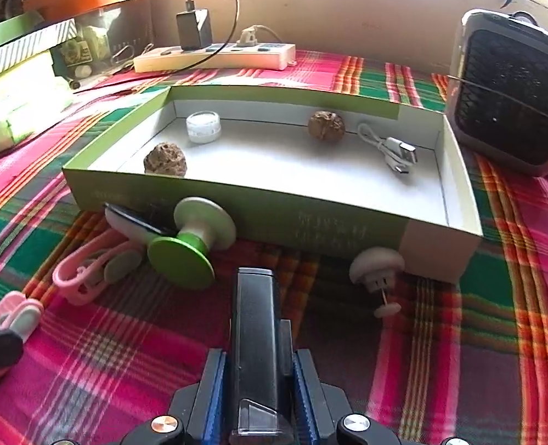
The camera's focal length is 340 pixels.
Behind the surface at <366, 406>, at a greater camera distance, sits the surface at <128, 260>, by 4.7 centimetres.
Seen from the camera, the surface at <214, 87> lies at a depth of 28.1 centimetres.
The surface at <495, 110> sits 22.9 centimetres from the camera.
Seen from the camera, the surface at <481, 245> lies at a depth of 17.9 centimetres.
The distance between the lens and the surface at <365, 431> is 7.0 centimetres.
